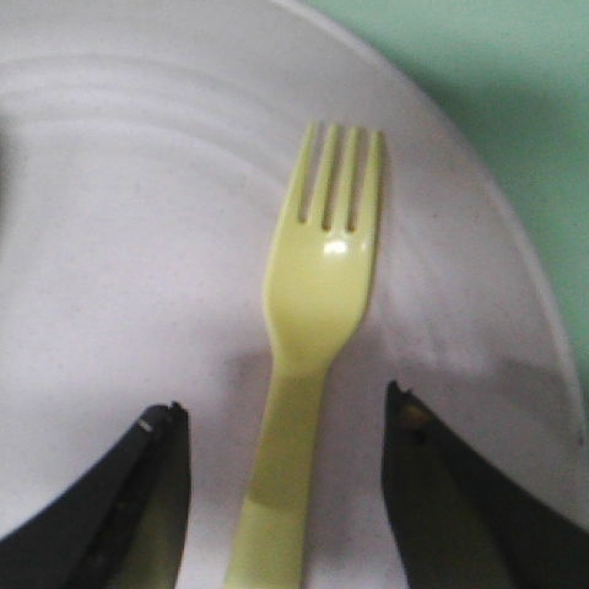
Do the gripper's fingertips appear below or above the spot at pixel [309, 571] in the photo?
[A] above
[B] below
A
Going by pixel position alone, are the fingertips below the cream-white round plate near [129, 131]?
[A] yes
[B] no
A
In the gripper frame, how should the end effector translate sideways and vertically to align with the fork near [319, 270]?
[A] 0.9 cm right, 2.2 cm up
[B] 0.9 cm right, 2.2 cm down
A
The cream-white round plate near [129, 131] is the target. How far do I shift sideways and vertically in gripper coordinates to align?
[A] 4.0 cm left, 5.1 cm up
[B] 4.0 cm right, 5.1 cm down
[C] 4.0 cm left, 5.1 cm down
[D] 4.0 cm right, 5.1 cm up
A
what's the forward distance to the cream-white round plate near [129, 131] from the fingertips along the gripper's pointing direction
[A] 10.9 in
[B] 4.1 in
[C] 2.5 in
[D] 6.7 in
C
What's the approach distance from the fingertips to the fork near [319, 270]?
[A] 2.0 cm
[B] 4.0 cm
B
